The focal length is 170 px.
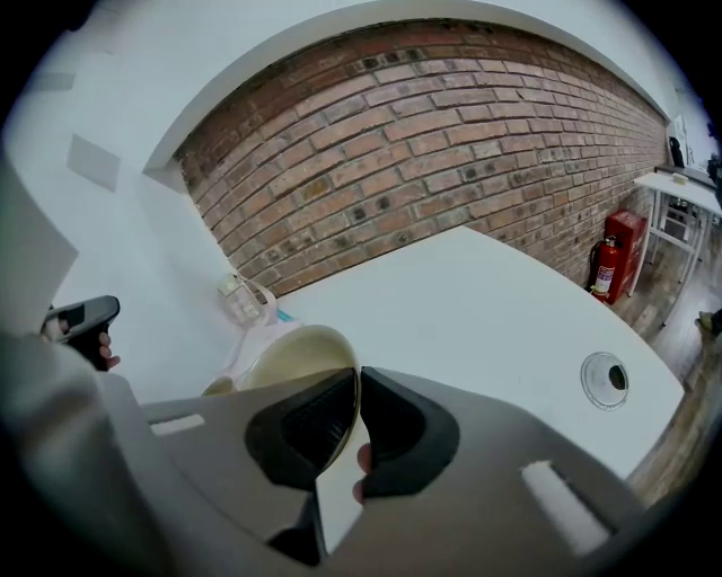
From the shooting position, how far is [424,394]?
0.224 ft

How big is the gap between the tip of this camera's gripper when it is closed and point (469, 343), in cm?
17.3

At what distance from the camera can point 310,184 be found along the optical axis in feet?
1.446

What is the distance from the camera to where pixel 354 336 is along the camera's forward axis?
0.970 ft

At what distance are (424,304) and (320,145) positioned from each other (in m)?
0.488

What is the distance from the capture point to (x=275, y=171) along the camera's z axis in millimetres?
419

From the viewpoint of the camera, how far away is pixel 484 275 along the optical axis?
276 mm

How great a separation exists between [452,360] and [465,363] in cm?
1.6

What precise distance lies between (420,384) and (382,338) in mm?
188

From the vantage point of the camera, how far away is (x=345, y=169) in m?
0.422

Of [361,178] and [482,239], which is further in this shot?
[361,178]

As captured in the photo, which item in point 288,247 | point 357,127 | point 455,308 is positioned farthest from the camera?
point 288,247

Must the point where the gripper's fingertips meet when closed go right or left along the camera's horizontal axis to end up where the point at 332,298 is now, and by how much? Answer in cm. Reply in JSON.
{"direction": "left", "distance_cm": 6.8}

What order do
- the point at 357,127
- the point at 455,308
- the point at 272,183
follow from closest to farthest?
the point at 455,308, the point at 357,127, the point at 272,183

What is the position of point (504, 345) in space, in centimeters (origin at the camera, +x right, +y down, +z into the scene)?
(17.6, 7.3, 16.6)

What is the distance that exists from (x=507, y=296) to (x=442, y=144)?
17.78 inches

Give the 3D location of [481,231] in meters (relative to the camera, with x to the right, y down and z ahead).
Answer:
(0.409, -0.184, 0.494)

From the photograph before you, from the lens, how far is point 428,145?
38.3cm

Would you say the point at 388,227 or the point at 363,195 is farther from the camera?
the point at 388,227

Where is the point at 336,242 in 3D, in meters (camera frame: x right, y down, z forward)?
(-0.076, -0.136, 0.527)

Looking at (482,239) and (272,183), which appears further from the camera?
(272,183)

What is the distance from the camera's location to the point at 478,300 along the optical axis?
9.44 inches

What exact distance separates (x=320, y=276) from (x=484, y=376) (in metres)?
0.531

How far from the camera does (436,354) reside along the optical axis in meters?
0.204

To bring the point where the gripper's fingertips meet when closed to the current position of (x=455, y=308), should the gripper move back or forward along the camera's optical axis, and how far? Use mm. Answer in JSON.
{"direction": "forward", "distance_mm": 144}

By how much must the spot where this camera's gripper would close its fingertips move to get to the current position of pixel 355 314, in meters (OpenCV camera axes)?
(-0.003, 0.007, 0.239)

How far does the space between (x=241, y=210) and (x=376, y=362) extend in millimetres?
596
